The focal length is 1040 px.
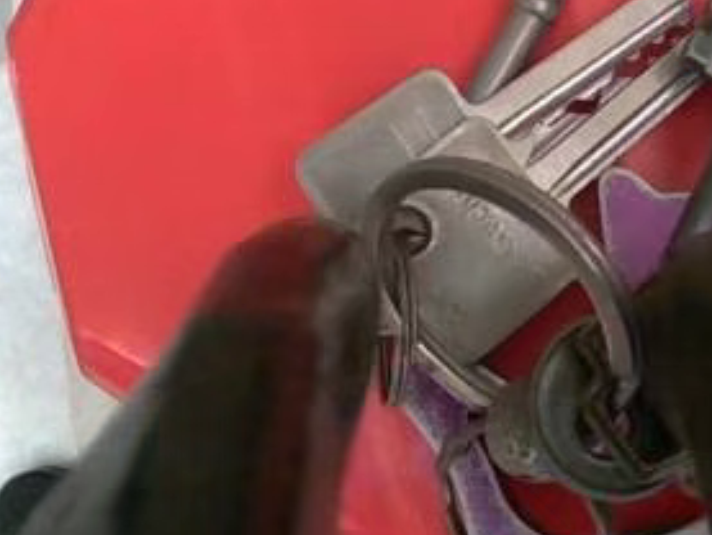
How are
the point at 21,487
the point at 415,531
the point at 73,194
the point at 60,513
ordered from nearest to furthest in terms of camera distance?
the point at 60,513
the point at 415,531
the point at 73,194
the point at 21,487

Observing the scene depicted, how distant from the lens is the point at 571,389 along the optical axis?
0.377 ft

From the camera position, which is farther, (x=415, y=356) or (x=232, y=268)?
(x=415, y=356)

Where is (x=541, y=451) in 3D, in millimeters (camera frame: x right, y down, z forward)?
(21, 20, 116)

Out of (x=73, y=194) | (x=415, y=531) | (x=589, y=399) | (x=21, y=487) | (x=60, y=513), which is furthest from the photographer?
(x=21, y=487)

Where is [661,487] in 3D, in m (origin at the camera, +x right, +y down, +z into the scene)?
(0.032, 0.023, 0.109)

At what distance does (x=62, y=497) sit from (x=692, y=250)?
58mm

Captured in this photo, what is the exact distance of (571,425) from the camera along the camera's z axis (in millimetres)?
115

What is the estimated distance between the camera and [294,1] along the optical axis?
0.141 meters

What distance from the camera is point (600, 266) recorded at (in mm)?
112

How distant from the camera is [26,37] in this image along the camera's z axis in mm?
159

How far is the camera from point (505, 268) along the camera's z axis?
0.125 m

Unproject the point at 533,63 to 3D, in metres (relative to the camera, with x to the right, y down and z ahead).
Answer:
(0.022, -0.026, 0.127)

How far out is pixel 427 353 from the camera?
0.409 ft

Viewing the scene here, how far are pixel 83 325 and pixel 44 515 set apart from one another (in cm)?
8.5

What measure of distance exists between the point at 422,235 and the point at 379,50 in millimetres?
27

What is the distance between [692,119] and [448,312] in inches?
1.48

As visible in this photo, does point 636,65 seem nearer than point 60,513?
No

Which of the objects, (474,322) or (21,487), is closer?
(474,322)

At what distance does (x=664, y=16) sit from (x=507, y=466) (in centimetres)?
5.6

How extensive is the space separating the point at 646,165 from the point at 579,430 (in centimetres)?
3.2

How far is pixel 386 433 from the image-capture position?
137 mm

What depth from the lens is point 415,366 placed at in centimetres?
12.6
